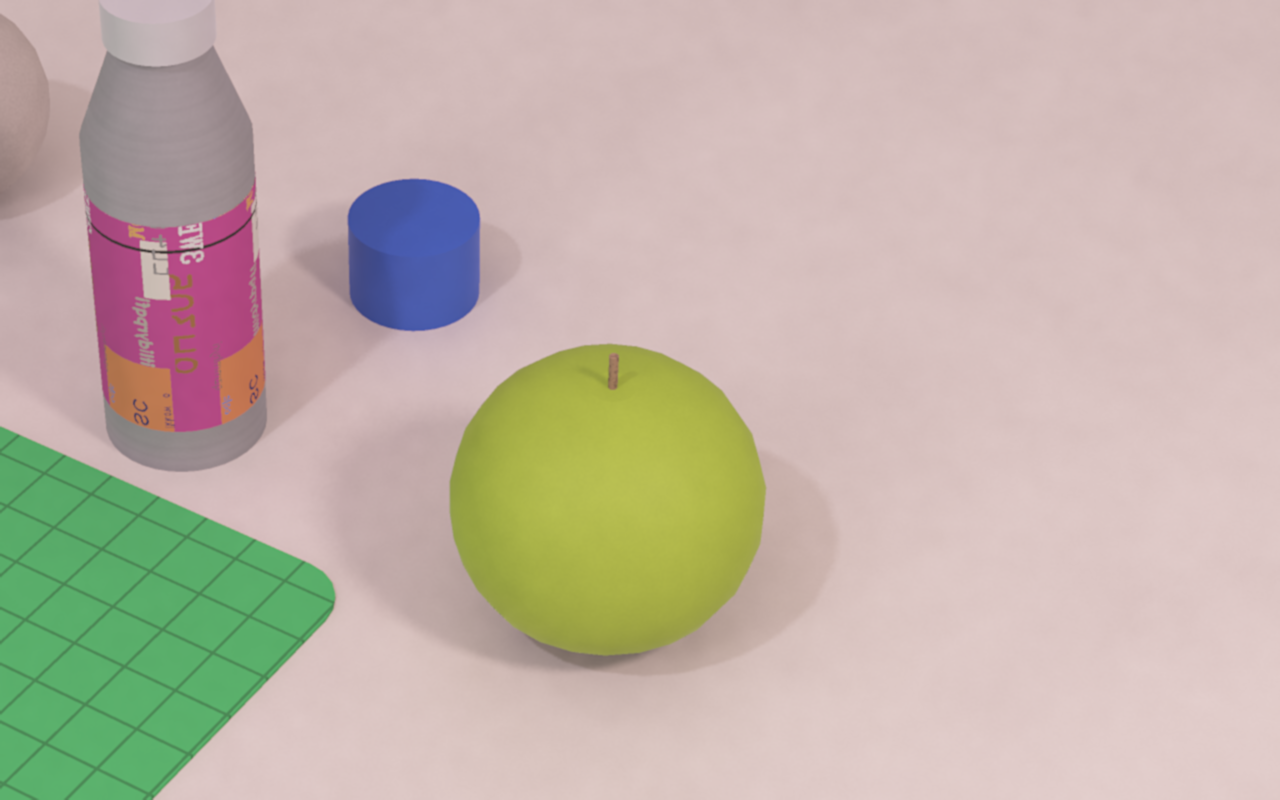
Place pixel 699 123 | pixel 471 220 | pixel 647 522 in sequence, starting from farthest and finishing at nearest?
1. pixel 699 123
2. pixel 471 220
3. pixel 647 522

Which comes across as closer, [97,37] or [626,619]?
[626,619]

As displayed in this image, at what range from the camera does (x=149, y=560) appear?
831 mm

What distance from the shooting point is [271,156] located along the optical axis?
0.982m

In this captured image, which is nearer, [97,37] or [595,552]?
[595,552]

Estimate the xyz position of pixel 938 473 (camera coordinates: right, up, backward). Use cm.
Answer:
(8.6, -2.1, -87.5)

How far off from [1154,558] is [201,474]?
0.271 m

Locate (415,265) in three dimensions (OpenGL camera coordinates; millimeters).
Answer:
(-67, 40, -899)

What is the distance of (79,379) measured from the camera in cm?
89.1

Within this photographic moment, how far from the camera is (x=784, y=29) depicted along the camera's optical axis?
3.455ft

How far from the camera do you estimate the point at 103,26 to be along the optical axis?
785 mm

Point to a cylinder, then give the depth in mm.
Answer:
(414, 254), 898 mm

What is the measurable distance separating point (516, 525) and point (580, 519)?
0.018 m

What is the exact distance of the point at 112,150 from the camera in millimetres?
797

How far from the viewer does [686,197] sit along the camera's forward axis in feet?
3.196

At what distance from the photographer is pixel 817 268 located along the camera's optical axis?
94.8 centimetres

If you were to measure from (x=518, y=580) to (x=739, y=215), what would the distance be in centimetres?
23.0

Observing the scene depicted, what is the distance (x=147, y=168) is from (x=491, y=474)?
12.4 centimetres
